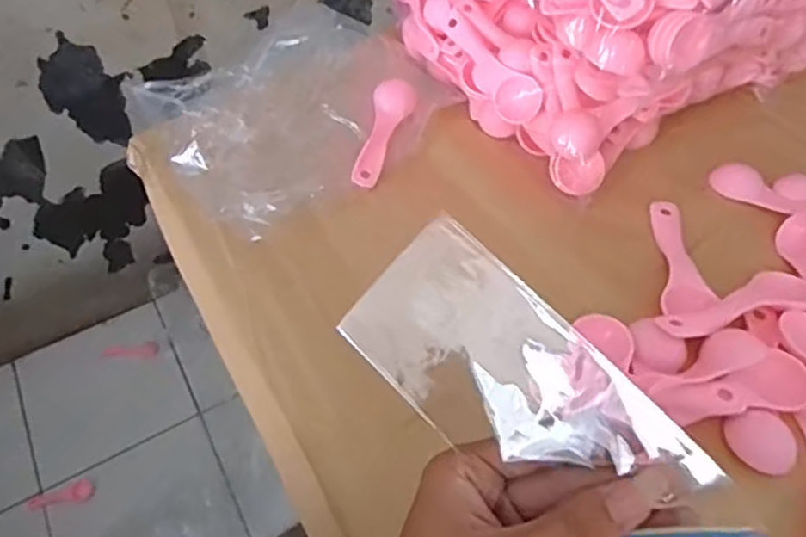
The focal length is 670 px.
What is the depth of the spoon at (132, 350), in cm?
135.2
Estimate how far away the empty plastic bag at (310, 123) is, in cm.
54.8
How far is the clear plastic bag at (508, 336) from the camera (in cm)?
27.6
